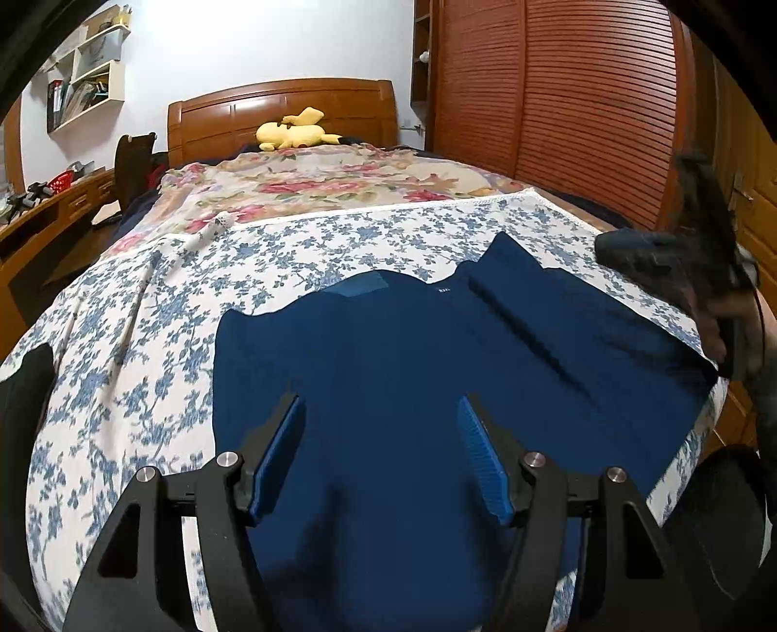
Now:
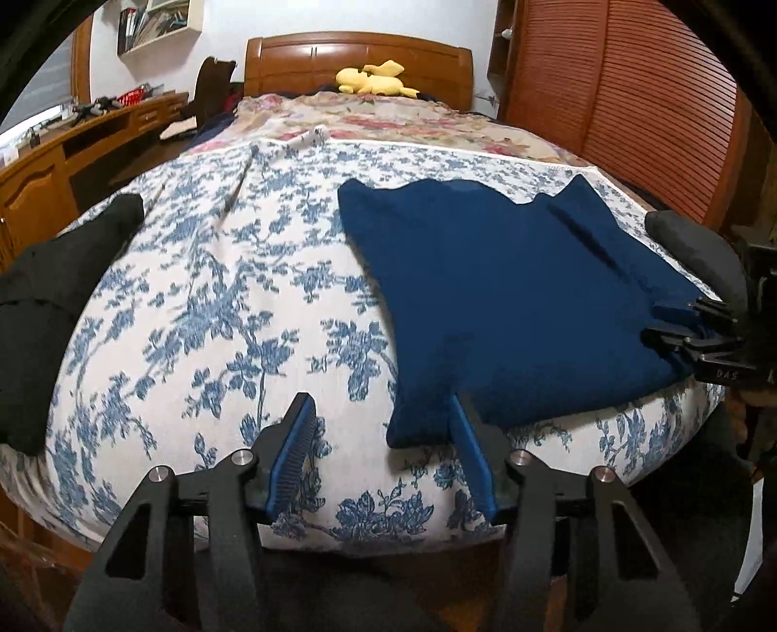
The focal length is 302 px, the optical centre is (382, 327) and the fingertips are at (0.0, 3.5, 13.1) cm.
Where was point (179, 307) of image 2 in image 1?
[89, 516]
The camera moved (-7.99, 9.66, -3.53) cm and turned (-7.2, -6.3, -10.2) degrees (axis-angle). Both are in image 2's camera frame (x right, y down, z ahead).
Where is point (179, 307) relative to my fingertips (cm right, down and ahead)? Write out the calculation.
In image 1: (89, 516)
Lens distortion: too large to triangulate
Depth by eye: about 17.3 cm
Right of the camera: about -13.9 cm
Down from the camera: about -1.3 cm
From the fingertips = (right, down, depth) - fingertips = (-13.9, -1.3, 17.3) - (0.0, 3.5, 13.1) = (-13.9, -4.8, 4.2) cm
If I closed now, would that point be between the fingertips? no
